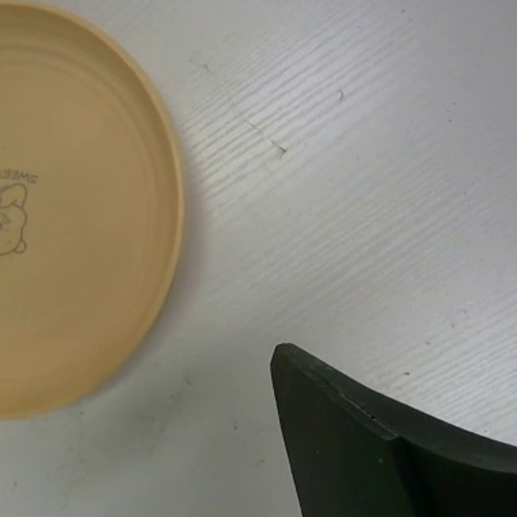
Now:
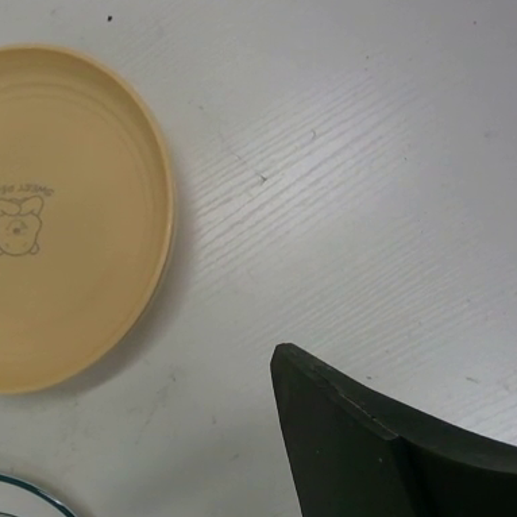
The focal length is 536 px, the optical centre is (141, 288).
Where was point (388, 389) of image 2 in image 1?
[428, 385]
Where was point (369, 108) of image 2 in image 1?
[407, 60]
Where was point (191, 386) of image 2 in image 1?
[207, 390]
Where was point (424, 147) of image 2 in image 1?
[473, 106]
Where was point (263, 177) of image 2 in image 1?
[283, 148]
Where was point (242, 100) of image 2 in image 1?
[255, 56]
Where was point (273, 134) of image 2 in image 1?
[293, 96]
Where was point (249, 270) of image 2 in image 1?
[269, 258]
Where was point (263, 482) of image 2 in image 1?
[291, 488]
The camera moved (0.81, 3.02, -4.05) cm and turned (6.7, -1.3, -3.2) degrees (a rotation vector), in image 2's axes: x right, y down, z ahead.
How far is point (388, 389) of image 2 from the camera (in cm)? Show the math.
In image 1: (428, 385)
Lens distortion: small
With the camera's turn undone = (428, 385) rotated by (-6.7, 1.3, 3.2) degrees = (445, 470)
Disparity in y = 470 - 389 = 81 px
Pixels from centre = 470 - 288 = 182 px
Depth = (focal length * move down - pixels from centre * move ahead) / disparity = (536 * 3.02 - 182 * (-4.05)) / 81 = (1618.72 - (-737.1)) / 81 = 2355.82 / 81 = 29.1 cm
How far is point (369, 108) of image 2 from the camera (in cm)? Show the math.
In image 1: (407, 60)
Lens distortion: small
With the camera's turn undone = (407, 60) rotated by (-6.7, 1.3, 3.2) degrees = (422, 143)
Disparity in x = 422 - 369 = 53 px
Pixels from centre = 422 - 141 = 281 px
Depth = (focal length * move right - pixels from centre * move ahead) / disparity = (536 * 0.81 - 281 * (-4.05)) / 53 = (434.16 - (-1138.05)) / 53 = 1572.21 / 53 = 29.7 cm
